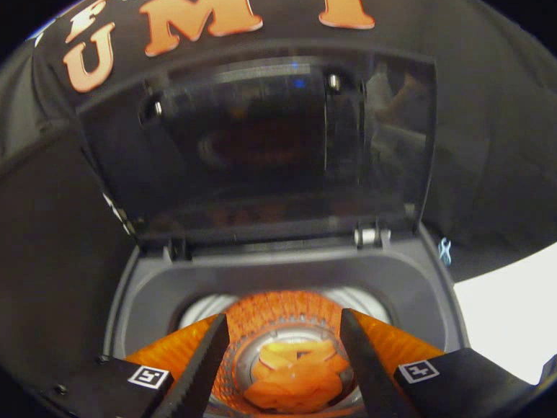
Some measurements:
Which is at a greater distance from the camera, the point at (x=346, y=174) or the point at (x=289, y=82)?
The point at (x=346, y=174)
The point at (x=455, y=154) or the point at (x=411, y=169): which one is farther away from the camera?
The point at (x=455, y=154)
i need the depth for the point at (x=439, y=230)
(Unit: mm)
929mm
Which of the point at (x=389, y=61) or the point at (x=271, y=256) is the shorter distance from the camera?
The point at (x=389, y=61)
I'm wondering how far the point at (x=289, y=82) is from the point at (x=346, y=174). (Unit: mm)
131mm
